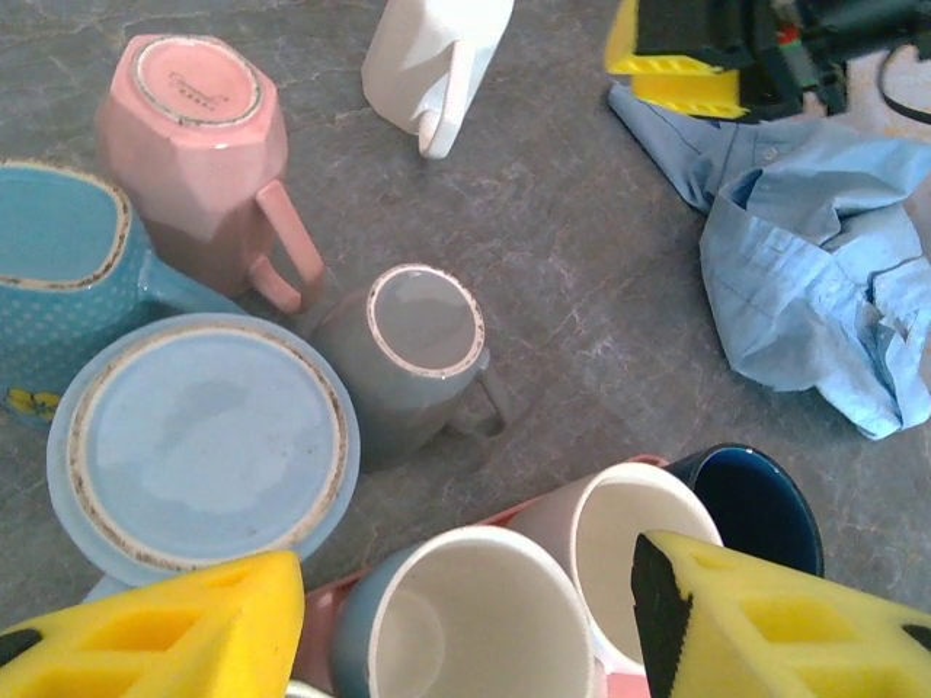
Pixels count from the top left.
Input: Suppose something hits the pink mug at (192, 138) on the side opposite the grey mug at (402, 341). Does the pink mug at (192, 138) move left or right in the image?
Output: Right.
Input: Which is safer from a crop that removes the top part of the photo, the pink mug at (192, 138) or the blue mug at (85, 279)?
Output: The blue mug.
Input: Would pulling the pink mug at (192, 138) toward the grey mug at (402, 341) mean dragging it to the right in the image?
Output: Yes.
